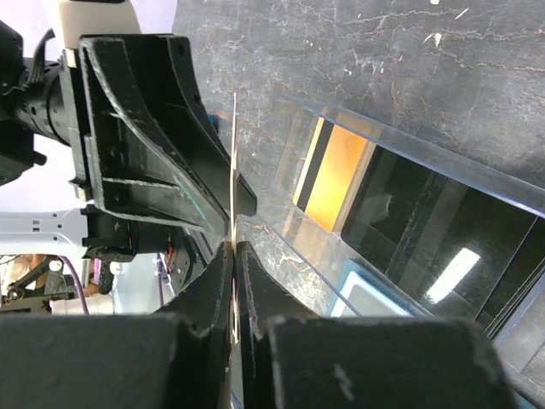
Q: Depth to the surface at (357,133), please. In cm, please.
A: Approx. 27.4 cm.
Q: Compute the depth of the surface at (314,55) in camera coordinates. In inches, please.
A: Approx. 13.1 in.
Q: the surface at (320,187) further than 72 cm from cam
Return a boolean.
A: False
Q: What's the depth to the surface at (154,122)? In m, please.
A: Approx. 0.195 m.
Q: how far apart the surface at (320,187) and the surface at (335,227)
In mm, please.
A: Approx. 35 mm.
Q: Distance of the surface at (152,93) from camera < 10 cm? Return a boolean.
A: False
